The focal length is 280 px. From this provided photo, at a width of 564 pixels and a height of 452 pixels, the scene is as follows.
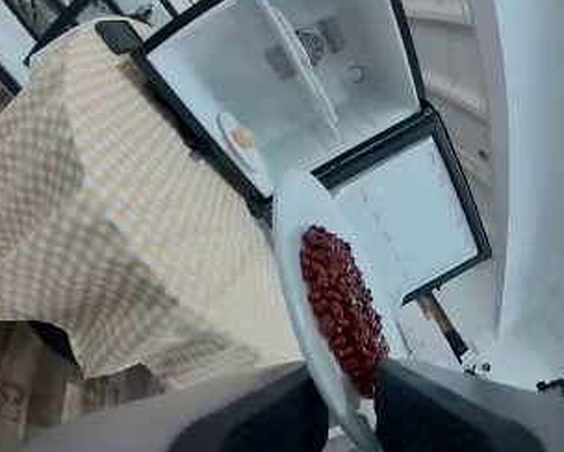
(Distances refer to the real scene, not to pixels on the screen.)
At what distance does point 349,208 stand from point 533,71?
1.813 m

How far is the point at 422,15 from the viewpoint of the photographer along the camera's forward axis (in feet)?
10.652

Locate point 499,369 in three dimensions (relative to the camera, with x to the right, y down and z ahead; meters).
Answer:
(3.841, 2.735, 3.822)

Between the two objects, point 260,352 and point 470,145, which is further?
point 470,145

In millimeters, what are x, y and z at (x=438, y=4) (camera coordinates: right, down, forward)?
(2036, -3161, 2877)

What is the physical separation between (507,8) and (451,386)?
1886mm

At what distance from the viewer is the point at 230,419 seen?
6.8 centimetres

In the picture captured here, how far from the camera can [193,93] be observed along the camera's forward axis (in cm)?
53.8

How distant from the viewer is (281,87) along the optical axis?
686 millimetres

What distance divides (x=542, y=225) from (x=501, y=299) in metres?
1.529

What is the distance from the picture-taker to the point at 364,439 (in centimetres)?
9.0

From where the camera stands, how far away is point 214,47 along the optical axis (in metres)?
0.593

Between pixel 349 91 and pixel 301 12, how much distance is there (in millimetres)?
246

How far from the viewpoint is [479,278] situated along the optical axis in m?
4.267

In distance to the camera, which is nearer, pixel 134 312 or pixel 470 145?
pixel 134 312

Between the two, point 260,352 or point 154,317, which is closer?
point 154,317

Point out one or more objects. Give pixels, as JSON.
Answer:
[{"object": "plate", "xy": [292, 230]}, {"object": "berries", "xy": [340, 308]}]

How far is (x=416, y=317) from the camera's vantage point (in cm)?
168.7
